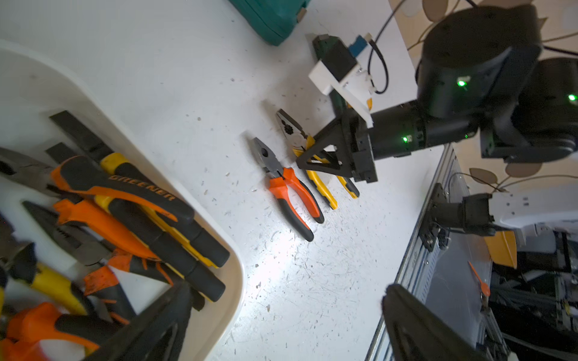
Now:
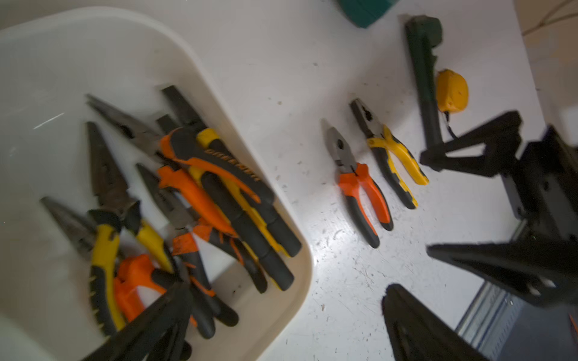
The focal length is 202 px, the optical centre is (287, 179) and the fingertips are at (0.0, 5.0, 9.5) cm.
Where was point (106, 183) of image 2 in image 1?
out of view
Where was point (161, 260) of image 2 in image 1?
[70, 304]
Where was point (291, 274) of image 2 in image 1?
[222, 283]
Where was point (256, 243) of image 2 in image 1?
[179, 262]
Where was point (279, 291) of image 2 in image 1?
[212, 303]
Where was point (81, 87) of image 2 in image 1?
out of view
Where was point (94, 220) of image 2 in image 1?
out of view
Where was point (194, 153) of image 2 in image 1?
[95, 182]
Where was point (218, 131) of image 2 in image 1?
[125, 155]
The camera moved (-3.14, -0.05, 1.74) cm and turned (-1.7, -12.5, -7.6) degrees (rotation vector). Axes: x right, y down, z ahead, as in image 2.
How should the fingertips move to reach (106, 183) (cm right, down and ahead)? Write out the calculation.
Same point in image 1: out of view, so can't triangulate
Depth by eye ~ 15.8 cm
Right of the camera = (x - centre x) * depth / focal length = (106 - 287) * 15.8 / 202 = -14.2 cm
Down from the camera = (y - centre y) * depth / focal length = (183 - 179) * 15.8 / 202 = 0.3 cm
From the fingertips = (right, down, depth) - fingertips = (-14.2, 0.3, 15.8) - (0.0, 5.0, 9.5) = (-14.2, -4.7, 6.3) cm
Would the fingertips close on that exact spot? no
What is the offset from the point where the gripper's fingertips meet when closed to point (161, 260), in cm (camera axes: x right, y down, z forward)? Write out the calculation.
Same point in image 1: (70, 304)
Lens distortion: small
With the camera's turn undone = (70, 304) rotated by (1.7, 12.5, 7.6) degrees = (139, 253)
Disparity in x = 139 - 161 = -22 px
Pixels from centre = 139 - 287 = -148 px
Depth = (focal length * move right - pixels from centre * move ahead) / disparity = (202 * (-3.14) - (-148) * 1.74) / (-22) = (-634.28 - (-257.52)) / (-22) = -376.76 / (-22) = 17.1 cm
Right of the camera ~ -10.7 cm
Down from the camera ~ 6.5 cm
From the fingertips = (right, down, depth) - fingertips = (-10.7, 6.5, 17.1) - (0.0, 5.0, 9.5) = (-10.7, 1.5, 7.6) cm
Would the fingertips close on that exact spot? no
